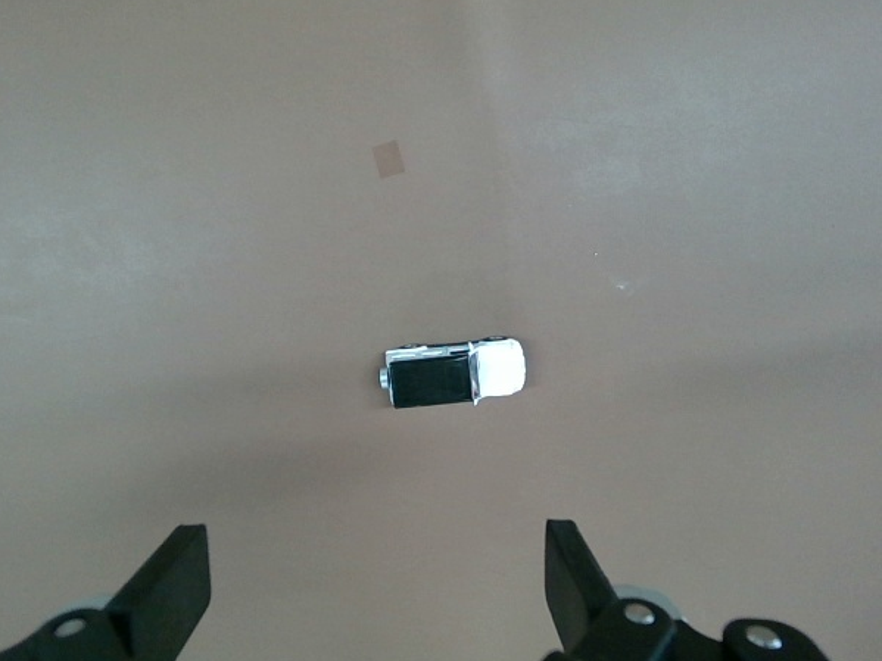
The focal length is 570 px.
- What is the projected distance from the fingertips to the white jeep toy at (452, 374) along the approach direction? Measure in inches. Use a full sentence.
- Ignoring sideways offset, the white jeep toy at (452, 374) is ahead of the fingertips along the gripper's pointing direction by 13.4 inches.
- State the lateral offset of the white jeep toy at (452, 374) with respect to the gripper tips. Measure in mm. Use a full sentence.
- The horizontal offset in the image from the tool tip to the white jeep toy at (452, 374) is 43 millimetres right.
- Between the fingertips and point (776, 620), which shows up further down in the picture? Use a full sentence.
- Point (776, 620) is further down in the picture.
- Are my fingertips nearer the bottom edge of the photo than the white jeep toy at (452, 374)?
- Yes.
